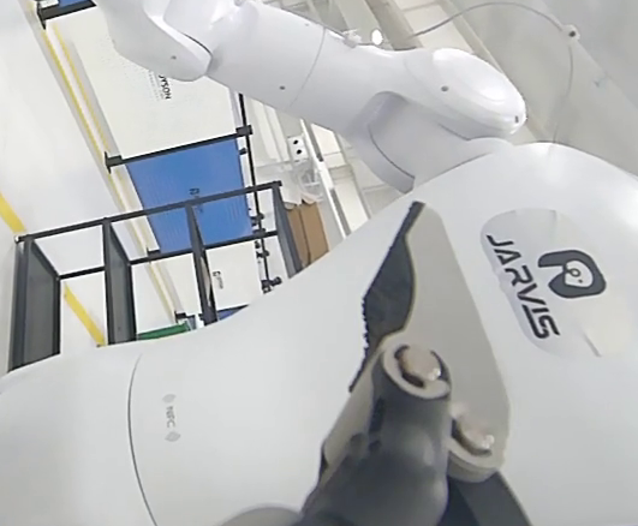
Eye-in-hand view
Which object has the greater depth, the spot at (x=633, y=85) or the spot at (x=536, y=209)?
the spot at (x=633, y=85)
From where this photo was taken, how far away is the spot at (x=458, y=185)?
about 47 cm
Depth estimate for the spot at (x=338, y=258), please.
about 51 cm
